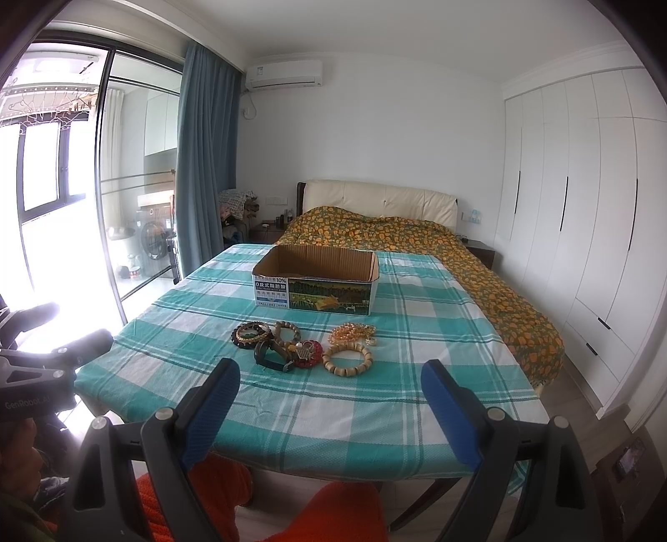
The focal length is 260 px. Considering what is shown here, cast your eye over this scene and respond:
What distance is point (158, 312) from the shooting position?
0.542 meters

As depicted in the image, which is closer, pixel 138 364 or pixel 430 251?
pixel 138 364

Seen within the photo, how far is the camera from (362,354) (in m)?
0.460

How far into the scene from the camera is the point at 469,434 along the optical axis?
6.8 centimetres

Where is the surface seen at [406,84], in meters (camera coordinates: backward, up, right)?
(-2.079, 2.256, 0.860)

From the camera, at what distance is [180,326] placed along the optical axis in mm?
500

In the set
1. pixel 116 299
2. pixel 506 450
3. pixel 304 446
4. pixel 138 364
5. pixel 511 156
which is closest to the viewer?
pixel 506 450

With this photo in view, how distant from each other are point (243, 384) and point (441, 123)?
304.5 cm

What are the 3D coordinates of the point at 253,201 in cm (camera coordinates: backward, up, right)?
(-269.9, 97.5, -85.3)

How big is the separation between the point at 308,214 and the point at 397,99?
165.9 centimetres

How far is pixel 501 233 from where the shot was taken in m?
2.498

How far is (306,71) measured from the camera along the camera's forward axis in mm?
1987

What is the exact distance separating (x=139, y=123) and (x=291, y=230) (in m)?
2.435

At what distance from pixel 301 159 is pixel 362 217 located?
38.51 inches

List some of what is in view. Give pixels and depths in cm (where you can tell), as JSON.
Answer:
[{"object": "open cardboard box", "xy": [315, 284], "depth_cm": 56.2}, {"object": "teal-and-white checked tablecloth", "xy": [354, 409], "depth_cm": 34.2}, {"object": "gold chain", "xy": [352, 332]}, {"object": "watch", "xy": [271, 361], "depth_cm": 43.2}, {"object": "bed", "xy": [396, 229], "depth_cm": 237.4}]

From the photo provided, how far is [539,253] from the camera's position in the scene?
1791 mm

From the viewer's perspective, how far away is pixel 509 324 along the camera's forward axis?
41.49 inches

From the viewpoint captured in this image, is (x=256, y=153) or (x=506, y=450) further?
(x=256, y=153)
